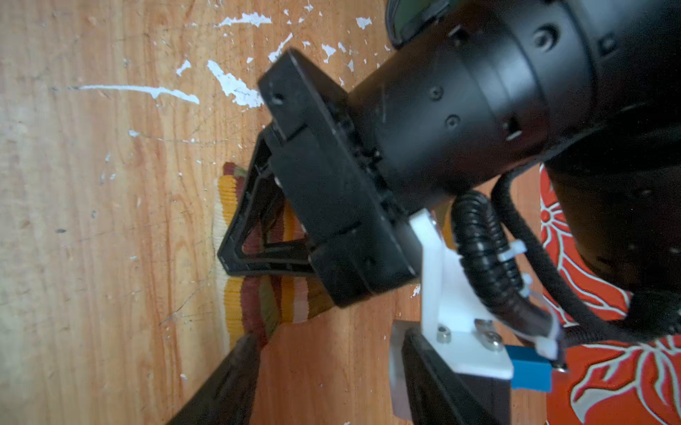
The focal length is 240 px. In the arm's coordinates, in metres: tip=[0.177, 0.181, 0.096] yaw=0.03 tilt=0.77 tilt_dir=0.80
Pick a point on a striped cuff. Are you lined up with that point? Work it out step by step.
Striped cuff: pixel (236, 312)
Where the gripper would land, going straight down: (272, 299)
Error right in the picture ~ -0.021 m
Error up in the picture ~ -0.001 m
Picture right, in the arm's axes = (cos(yaw), sin(yaw)) = (cos(0.03), sin(0.03)) = (1.000, 0.030)
Picture up, in the arm's axes = (-sin(yaw), cos(yaw)) = (-0.030, 1.000)
Move = error right * picture right + error up * picture up = -0.021 * (1.000, 0.030) + (-0.001) * (-0.030, 1.000) = (-0.021, -0.002) m
New position = tip + move = (0.177, 0.181) + (-0.021, -0.002) = (0.156, 0.179) m
Length of the move = sqrt((-0.021)**2 + (-0.002)**2) = 0.021 m
Lined up (within 0.02 m)? 0.021 >= 0.02, so no
